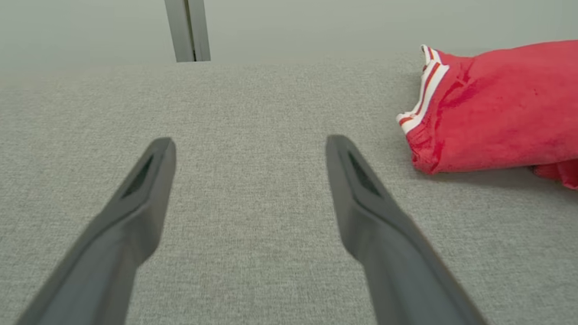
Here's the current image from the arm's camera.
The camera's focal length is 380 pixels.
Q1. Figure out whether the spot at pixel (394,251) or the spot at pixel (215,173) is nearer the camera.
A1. The spot at pixel (394,251)

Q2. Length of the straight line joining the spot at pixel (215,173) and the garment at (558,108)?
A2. Around 233mm

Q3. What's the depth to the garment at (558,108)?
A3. Around 262mm

